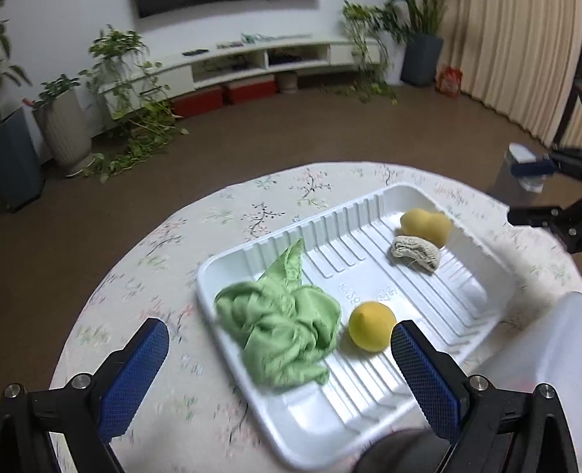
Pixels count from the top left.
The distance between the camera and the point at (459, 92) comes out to 2270 mm.
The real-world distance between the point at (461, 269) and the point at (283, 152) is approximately 1146 mm.
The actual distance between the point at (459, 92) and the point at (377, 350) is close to 3113 mm.
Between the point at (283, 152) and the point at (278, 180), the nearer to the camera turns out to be the point at (278, 180).
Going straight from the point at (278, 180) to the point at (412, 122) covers 1622 mm.
